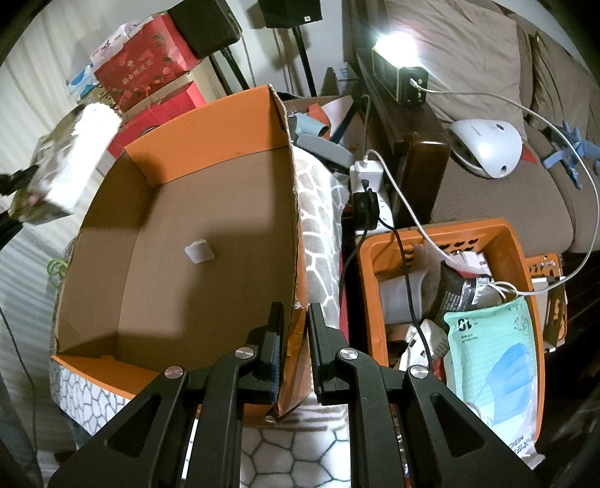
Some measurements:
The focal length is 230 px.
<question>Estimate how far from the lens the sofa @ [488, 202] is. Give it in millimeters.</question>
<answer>~363 mm.</answer>
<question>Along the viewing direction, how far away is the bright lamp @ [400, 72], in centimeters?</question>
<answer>~26.3 cm.</answer>
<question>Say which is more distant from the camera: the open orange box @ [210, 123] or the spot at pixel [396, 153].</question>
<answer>The spot at pixel [396, 153].</answer>
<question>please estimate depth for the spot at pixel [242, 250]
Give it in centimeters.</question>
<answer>~22.7 cm.</answer>
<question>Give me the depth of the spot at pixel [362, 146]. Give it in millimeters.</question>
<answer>~502 mm.</answer>
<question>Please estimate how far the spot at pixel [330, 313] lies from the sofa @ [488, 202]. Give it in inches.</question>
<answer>~17.9 in.</answer>
